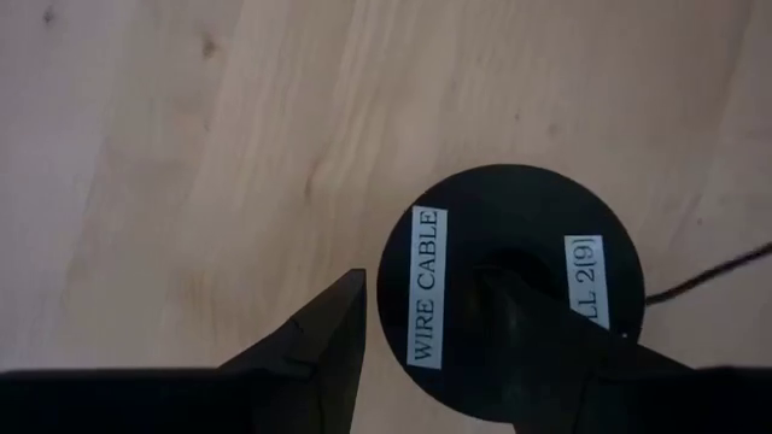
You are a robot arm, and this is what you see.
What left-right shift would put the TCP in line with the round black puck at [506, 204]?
0.022 m to the right
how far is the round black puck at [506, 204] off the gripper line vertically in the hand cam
0.023 m up
